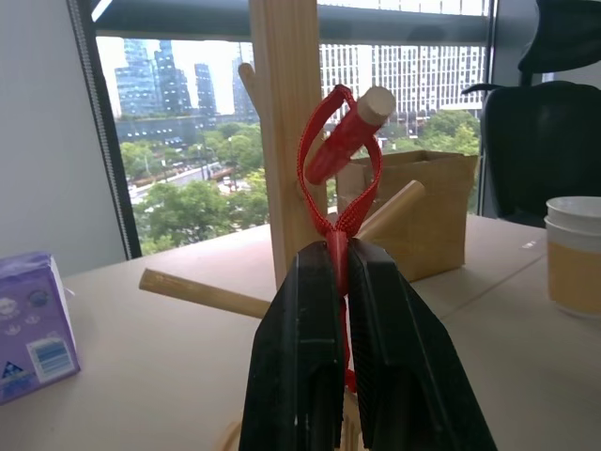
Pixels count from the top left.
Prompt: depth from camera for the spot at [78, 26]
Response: 28.2 inches

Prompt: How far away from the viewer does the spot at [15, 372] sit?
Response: 10.8 inches

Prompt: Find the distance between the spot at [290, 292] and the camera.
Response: 2.9 inches

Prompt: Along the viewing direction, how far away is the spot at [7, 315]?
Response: 10.3 inches

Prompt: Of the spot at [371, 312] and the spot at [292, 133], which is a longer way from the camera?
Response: the spot at [292, 133]

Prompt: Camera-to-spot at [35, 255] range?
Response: 11.7 inches

